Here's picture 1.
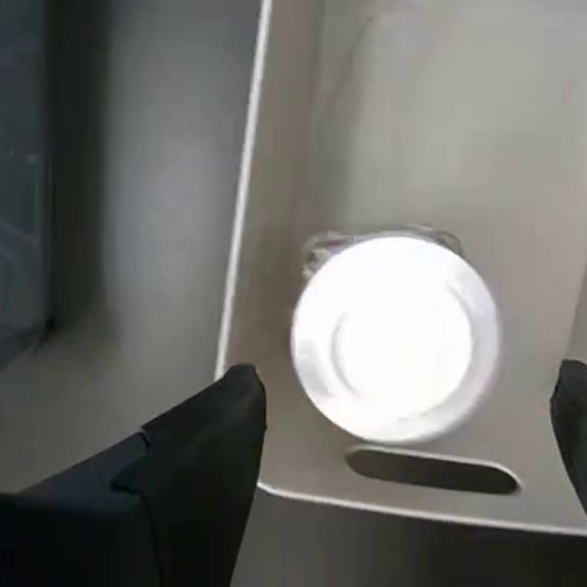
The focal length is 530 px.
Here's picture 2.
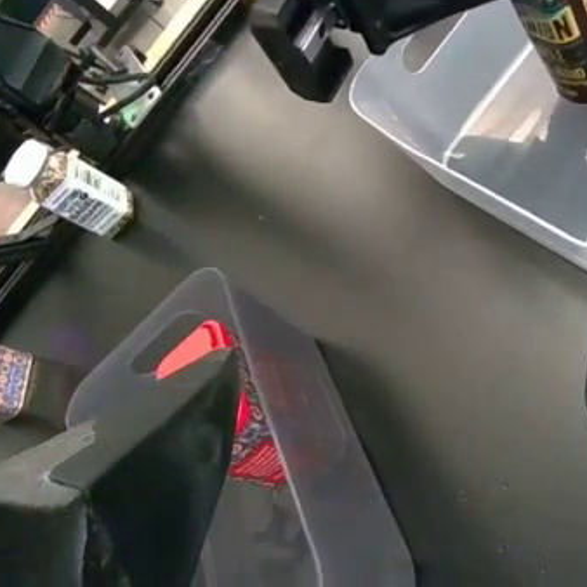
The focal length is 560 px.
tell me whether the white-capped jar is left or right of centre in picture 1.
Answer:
right
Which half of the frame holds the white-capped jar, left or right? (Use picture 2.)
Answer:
left
